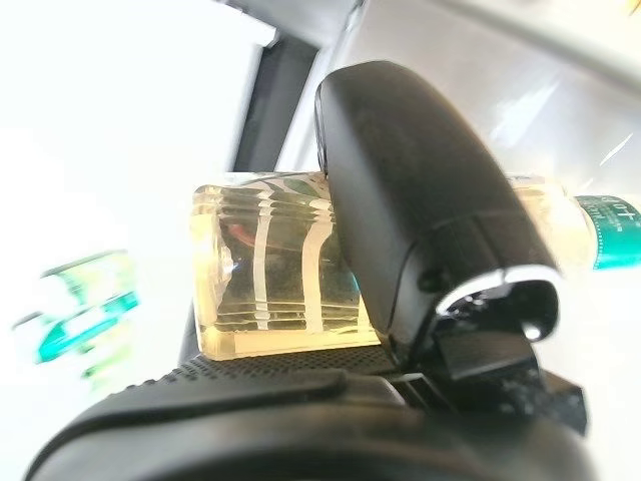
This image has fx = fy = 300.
<question>Could you estimate how far pixel [165, 110] is from the camera? Answer in cm. Digits only.</question>
<answer>40.8</answer>
<question>Quick one: depth of pixel [188, 168]? Answer in cm. Digits only.</question>
<answer>45.0</answer>
<question>i need the depth for pixel [633, 168]
Answer in cm. Digits only.</question>
<answer>20.0</answer>
<question>Who is nearer to the camera, pixel [568, 176] or pixel [178, 128]?</question>
<answer>pixel [568, 176]</answer>
<question>How much distance separates the camera from pixel [488, 134]? Answer in cm. Digits only.</question>
<answer>23.3</answer>
